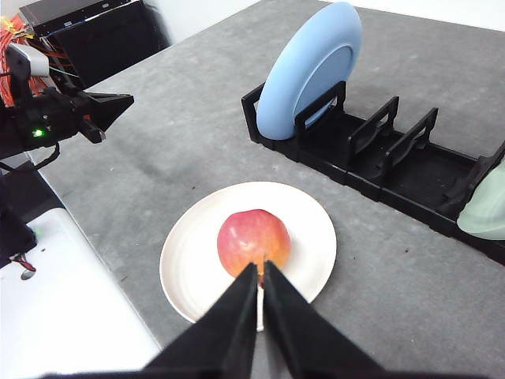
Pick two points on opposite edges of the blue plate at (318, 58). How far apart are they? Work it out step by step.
Real size ≈ 18.2 cm
Opposite edges: (257, 123), (358, 16)
Apparent size = sqrt((358 - 257)^2 + (123 - 16)^2) = 147 px
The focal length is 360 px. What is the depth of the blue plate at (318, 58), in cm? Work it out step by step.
Depth = focal length * real size / apparent size = 360 * 18.2 / 147 = 44.6 cm
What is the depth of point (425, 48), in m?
0.679
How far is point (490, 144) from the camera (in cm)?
48.0
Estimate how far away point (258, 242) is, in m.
0.354
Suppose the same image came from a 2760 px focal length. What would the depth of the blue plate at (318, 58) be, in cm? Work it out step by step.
Depth = focal length * real size / apparent size = 2760 * 18.2 / 147 = 341.7 cm
